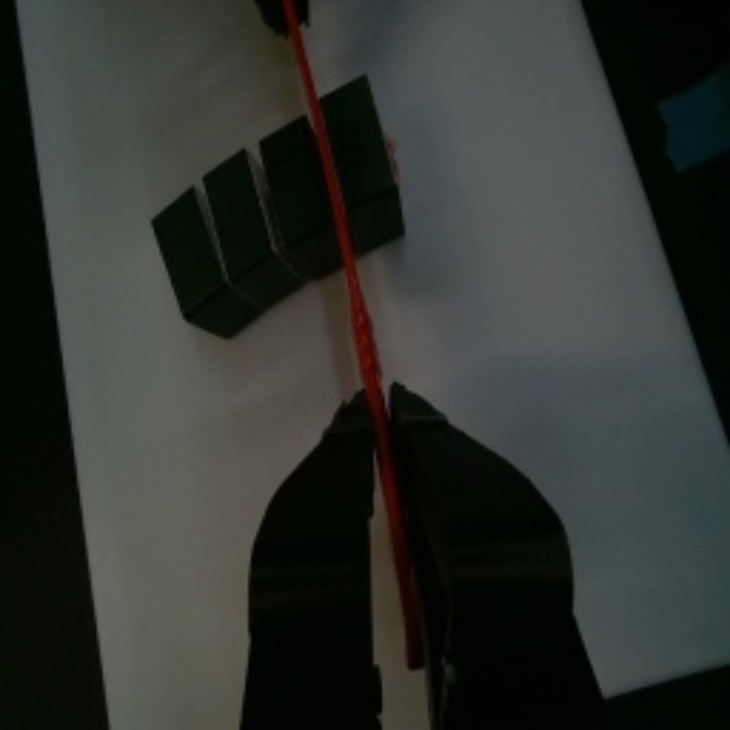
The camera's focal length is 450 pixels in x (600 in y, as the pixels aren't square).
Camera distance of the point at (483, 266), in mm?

It's about 200 millimeters away.

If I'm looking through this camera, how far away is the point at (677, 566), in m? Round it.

0.17 meters, roughly.

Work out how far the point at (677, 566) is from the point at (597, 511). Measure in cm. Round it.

I'd say 3 centimeters.

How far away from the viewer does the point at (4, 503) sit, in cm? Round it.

Maybe 23 centimeters.

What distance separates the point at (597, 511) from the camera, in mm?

About 180 millimeters from the camera.

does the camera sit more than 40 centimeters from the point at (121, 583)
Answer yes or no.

no

